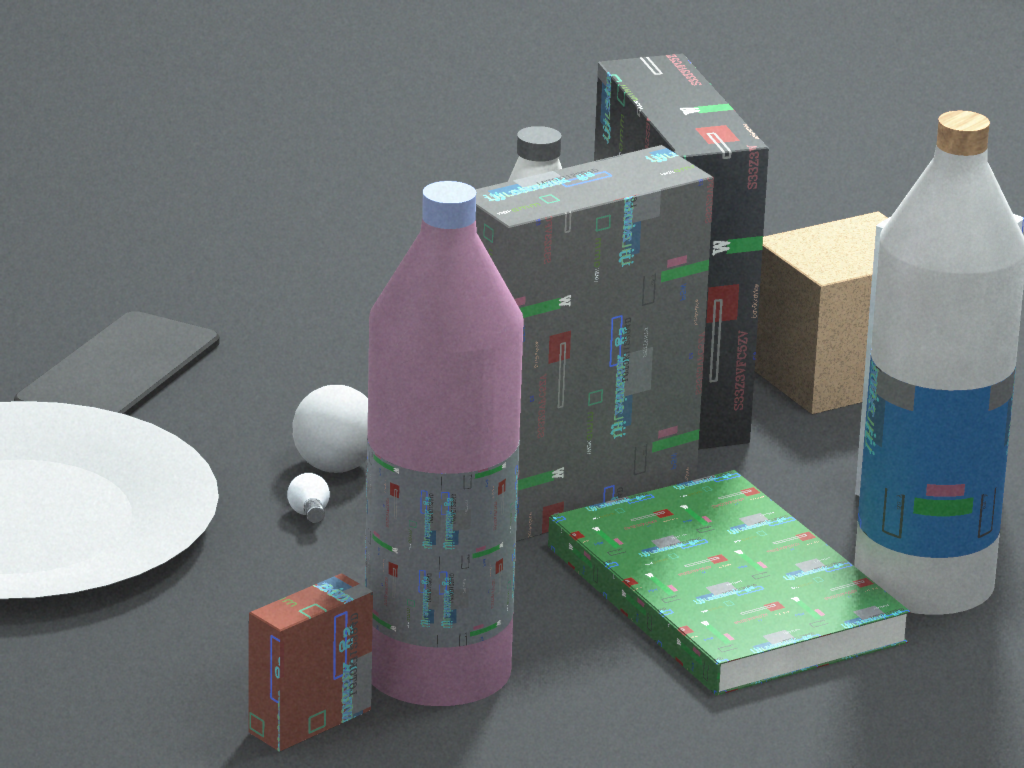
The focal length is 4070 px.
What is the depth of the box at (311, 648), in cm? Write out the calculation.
True size ≈ 8.8 cm
Endpoints: (311, 586), (311, 737)
Apparent size = 737 − 586 = 151 px
Distance from the camera = focal length × true size / apparent size = 4070 × 8.8 / 151 = 237.2 cm
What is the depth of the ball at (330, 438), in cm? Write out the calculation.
True size ≈ 5.5 cm
Endpoints: (330, 385), (330, 471)
Apparent size = 471 − 385 = 86 px
Distance from the camera = focal length × true size / apparent size = 4070 × 5.5 / 86 = 260.3 cm
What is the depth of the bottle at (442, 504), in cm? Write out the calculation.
True size ≈ 31.7 cm
Endpoints: (438, 705), (449, 181)
Apparent size = √((449 − 438)² + (705 − 181)²) = 524 px
Distance from the camera = focal length × true size / apparent size = 4070 × 31.7 / 524 = 246.2 cm
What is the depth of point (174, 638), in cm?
245.1
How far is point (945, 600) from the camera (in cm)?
250.0
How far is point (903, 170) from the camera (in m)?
3.100
